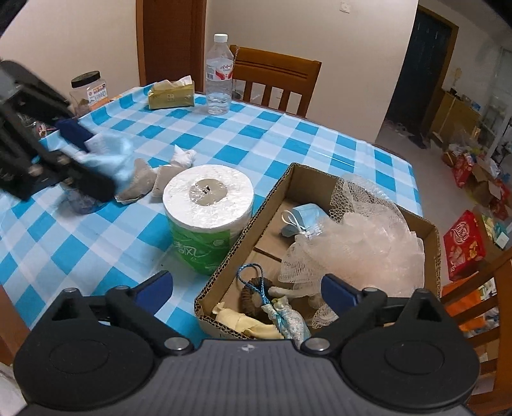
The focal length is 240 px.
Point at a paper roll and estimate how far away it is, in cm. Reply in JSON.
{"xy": [207, 200], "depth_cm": 23.7}
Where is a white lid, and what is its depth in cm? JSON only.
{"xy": [219, 38], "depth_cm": 42.2}
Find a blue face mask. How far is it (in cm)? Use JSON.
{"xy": [303, 218], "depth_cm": 28.6}
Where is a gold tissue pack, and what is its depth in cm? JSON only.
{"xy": [166, 94], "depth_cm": 55.9}
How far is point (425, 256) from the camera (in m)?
0.273
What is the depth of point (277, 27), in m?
1.449
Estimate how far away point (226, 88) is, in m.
0.522
